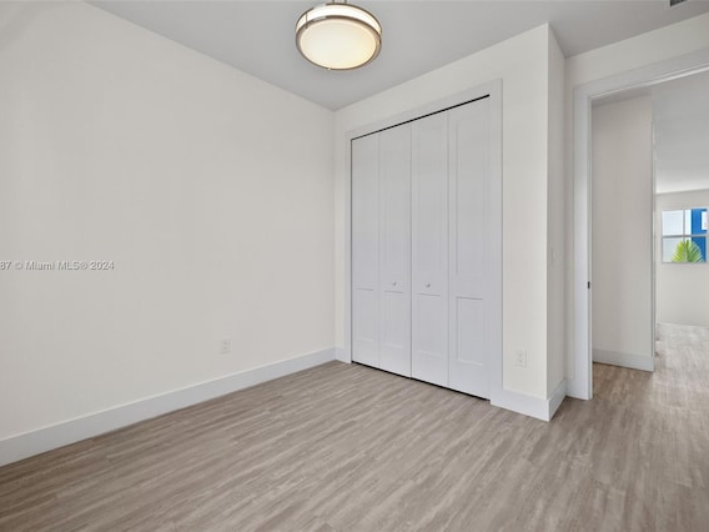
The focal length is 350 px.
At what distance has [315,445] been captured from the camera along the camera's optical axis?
217 cm

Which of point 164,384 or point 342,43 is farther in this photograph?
point 164,384

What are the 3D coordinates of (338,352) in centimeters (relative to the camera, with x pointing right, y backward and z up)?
(-18, -394, -98)

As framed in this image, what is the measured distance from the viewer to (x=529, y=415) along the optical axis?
2522 mm

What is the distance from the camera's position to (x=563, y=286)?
2881 millimetres

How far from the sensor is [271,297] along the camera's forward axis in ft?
11.0

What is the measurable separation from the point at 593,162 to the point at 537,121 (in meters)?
1.82

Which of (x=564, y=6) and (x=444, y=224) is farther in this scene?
(x=444, y=224)

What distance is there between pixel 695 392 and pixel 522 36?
3.21 m

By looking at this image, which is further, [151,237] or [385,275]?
[385,275]

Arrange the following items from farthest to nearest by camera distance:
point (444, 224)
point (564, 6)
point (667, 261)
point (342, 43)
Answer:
1. point (667, 261)
2. point (444, 224)
3. point (564, 6)
4. point (342, 43)

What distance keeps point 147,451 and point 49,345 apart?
89 cm

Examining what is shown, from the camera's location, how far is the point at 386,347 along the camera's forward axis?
3.54 m

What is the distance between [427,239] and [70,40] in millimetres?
2904

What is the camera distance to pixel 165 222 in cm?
262

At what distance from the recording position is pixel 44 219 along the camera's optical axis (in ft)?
6.93

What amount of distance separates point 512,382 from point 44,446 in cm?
311

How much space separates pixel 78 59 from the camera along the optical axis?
7.28 feet

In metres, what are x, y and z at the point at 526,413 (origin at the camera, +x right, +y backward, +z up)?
(1.25, -2.54, -1.08)

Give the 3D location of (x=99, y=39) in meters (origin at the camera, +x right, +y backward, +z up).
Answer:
(-1.69, -2.30, 1.50)

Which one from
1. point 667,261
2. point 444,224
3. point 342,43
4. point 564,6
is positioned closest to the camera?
point 342,43

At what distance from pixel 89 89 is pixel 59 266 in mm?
1164

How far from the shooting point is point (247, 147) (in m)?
3.14
